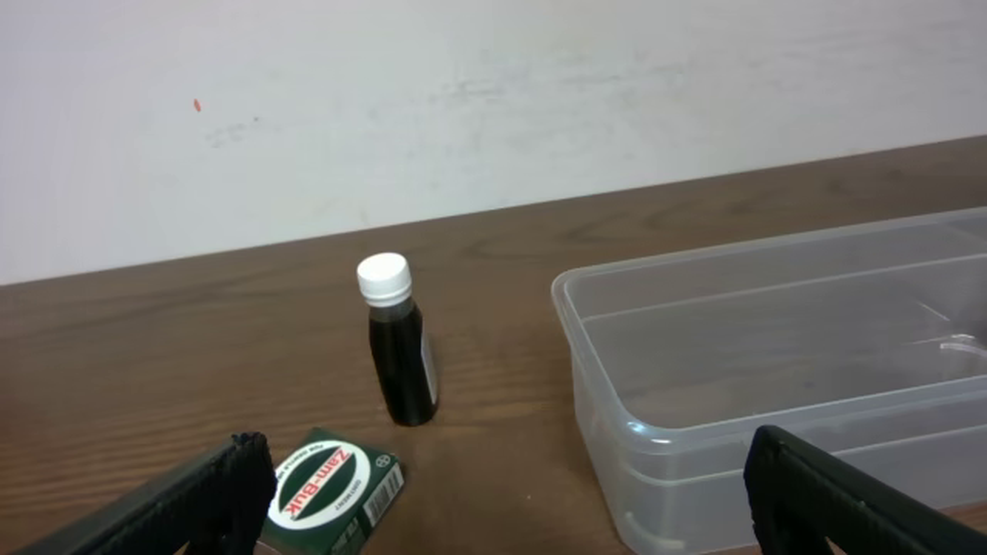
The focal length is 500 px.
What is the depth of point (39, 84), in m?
0.487
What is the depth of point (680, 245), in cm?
51.8
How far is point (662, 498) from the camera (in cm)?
22.5
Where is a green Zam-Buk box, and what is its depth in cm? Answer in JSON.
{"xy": [341, 480], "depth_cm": 27.9}
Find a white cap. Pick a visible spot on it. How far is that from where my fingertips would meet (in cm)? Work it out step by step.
Where the fingertips would meet: pixel (491, 456), depth ≈ 9.5 cm
White cap: pixel (381, 270), depth ≈ 29.8 cm
Forward = object depth - fingertip depth = 29.8 - 9.5 = 20.3 cm
Right of the fingertips ≈ -6.8 cm
Down from the fingertips ≈ -3.9 cm
Distance = √(forward² + right² + down²) = √(20.3² + (-6.8)² + (-3.9)²) = 21.8 cm
